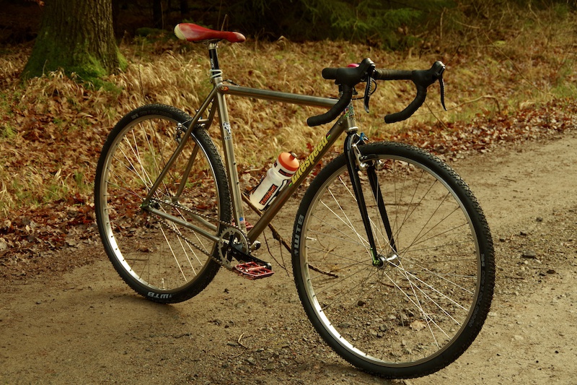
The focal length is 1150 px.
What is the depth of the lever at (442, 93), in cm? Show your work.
Opposite edges: (440, 75), (444, 110)
Actual span ≈ 10.4 cm
Apparent span = √((444 − 440)² + (110 − 75)²) = 35 px
Distance = focal length × actual span ÷ apparent span = 1150 × 10.4 ÷ 35 = 341.7 cm
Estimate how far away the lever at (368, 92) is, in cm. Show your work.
Opposite edges: (369, 76), (365, 111)
Actual span ≈ 9.7 cm
Apparent span = √((369 − 365)² + (111 − 76)²) = 35 px
Distance = focal length × actual span ÷ apparent span = 1150 × 9.7 ÷ 35 = 318.7 cm
